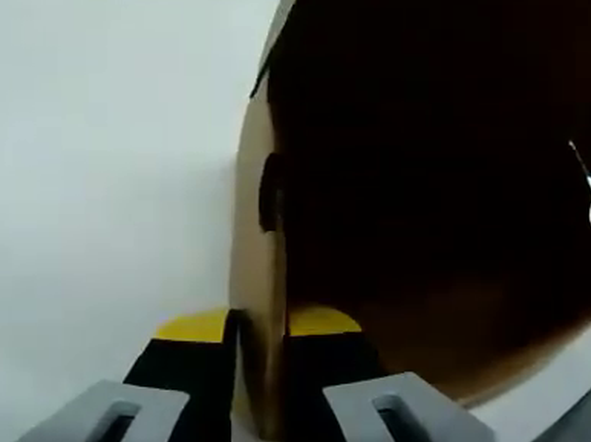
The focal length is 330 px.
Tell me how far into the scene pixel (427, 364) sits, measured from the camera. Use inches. 6.8 in.
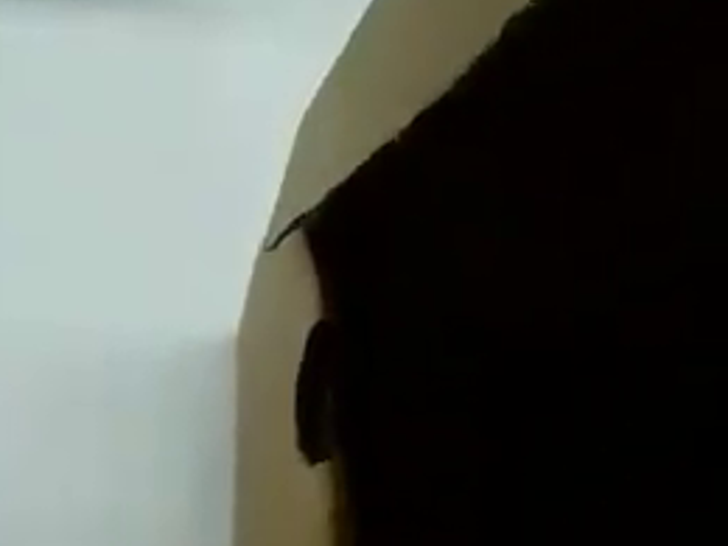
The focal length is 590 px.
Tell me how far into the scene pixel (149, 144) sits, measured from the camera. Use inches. 10.4 in.
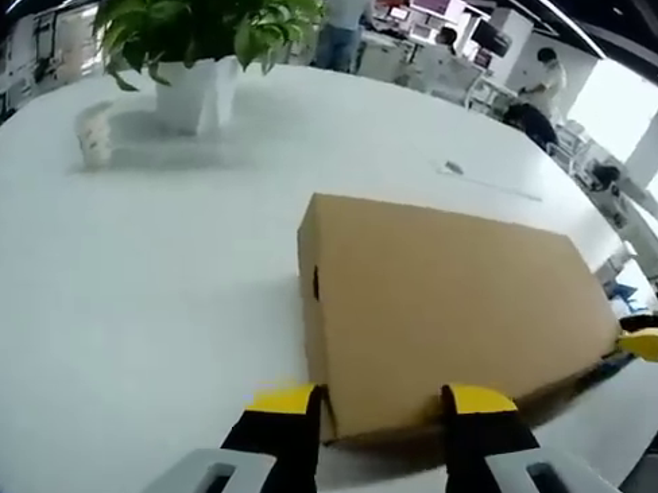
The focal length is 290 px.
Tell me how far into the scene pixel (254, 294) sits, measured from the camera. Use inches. 9.4 in.
